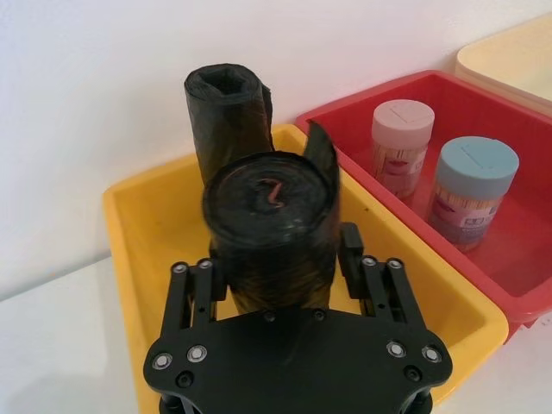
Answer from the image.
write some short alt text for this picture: a black gripper holds a dark roll above a yellow bin, next to a red bin with two toothpick containers.
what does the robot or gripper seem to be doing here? sorting items into colored bins
The spot at pixel 34,318 — depth in inches? That's 10.6 inches.
Could you estimate how far the yellow bin at 147,224 is from the camera in inches? I'd estimate 11.1 inches.
Compare the spot at pixel 104,135 with the spot at pixel 208,147: which one is closer to the camera? The spot at pixel 208,147 is in front.
How far into the scene is the garbage bag at 272,220, counting from the camera in inches? That's 4.6 inches.
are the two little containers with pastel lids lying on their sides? no, they're upright
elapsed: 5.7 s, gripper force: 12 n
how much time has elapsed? 5.7 s
